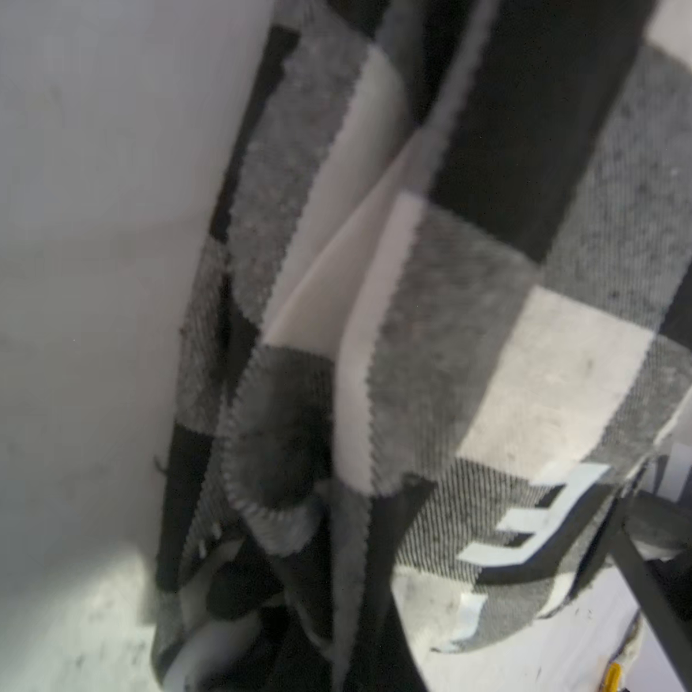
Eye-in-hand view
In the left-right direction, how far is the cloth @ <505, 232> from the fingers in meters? 0.024 to the right
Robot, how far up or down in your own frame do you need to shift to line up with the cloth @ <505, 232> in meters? 0.075 up
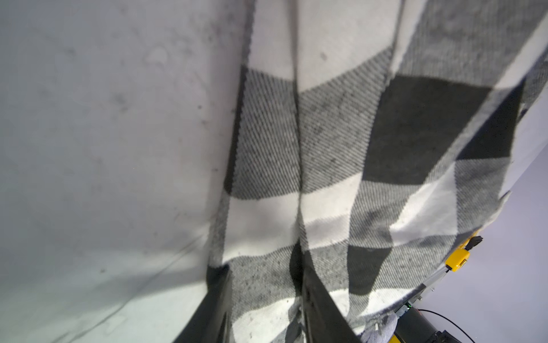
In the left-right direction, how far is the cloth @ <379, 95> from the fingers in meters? 0.034 to the right
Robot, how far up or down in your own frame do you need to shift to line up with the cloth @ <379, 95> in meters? 0.080 up
